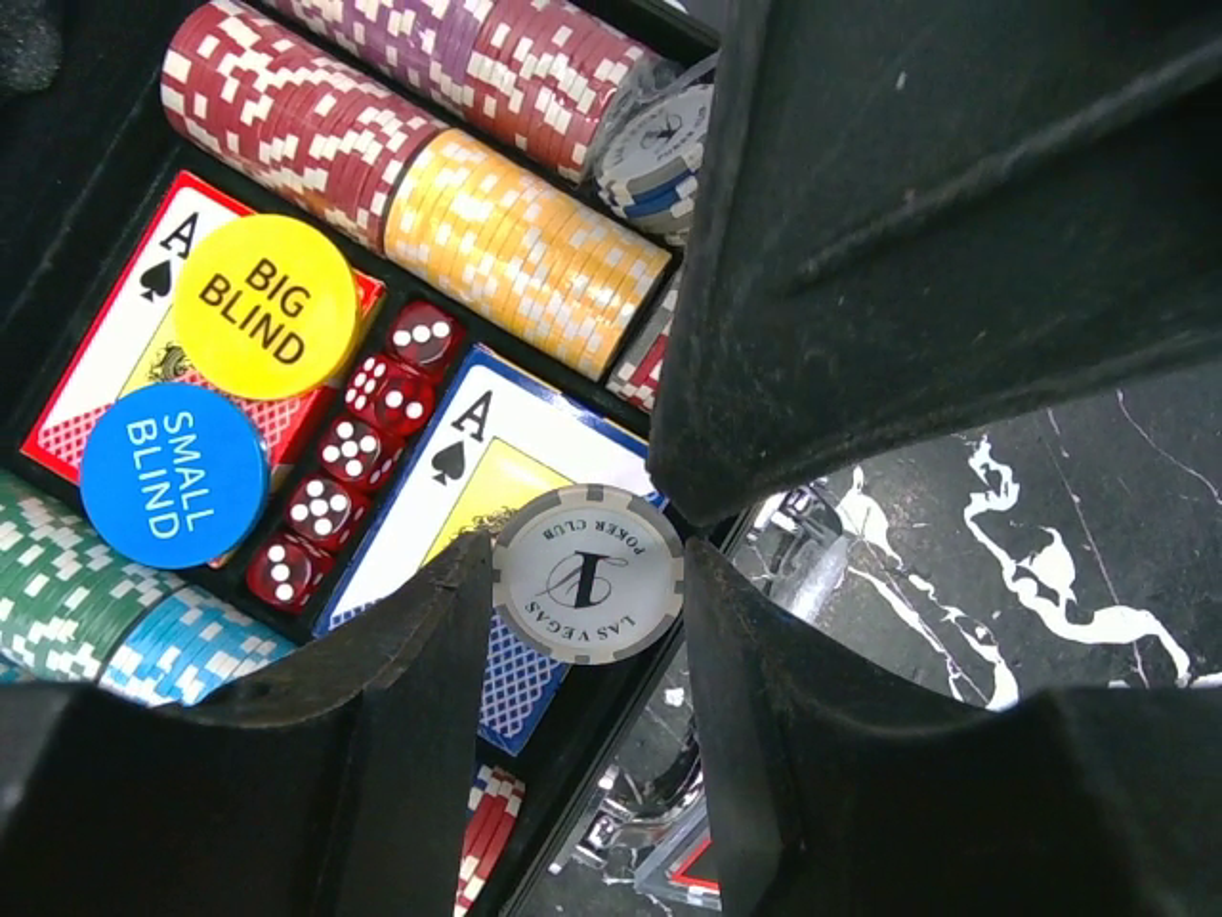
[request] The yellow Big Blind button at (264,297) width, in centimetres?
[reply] The real-world width of the yellow Big Blind button at (264,297) is close to 5.0 centimetres.
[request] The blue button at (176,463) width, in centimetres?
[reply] The real-world width of the blue button at (176,463) is close to 5.0 centimetres.
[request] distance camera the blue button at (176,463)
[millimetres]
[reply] The camera is separated from the blue button at (176,463) by 200 millimetres.
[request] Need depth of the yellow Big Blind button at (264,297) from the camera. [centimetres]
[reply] The yellow Big Blind button at (264,297) lies at roughly 20.0 centimetres from the camera.
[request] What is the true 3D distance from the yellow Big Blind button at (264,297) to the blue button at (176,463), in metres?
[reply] The vector from the yellow Big Blind button at (264,297) to the blue button at (176,463) has a length of 0.051 metres.
